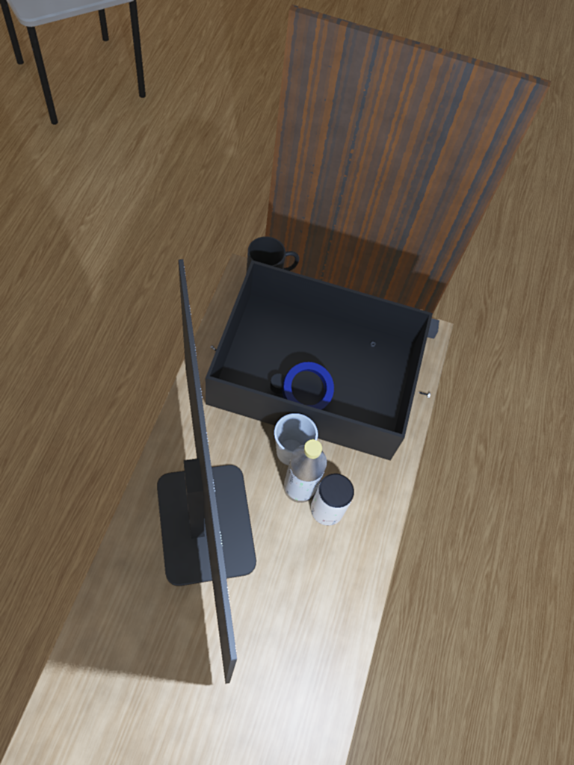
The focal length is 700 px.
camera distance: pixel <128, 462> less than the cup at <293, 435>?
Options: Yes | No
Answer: No
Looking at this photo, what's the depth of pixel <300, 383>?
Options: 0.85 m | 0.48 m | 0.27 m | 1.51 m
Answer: 1.51 m
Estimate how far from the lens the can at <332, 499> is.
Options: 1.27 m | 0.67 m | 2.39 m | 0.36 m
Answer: 1.27 m
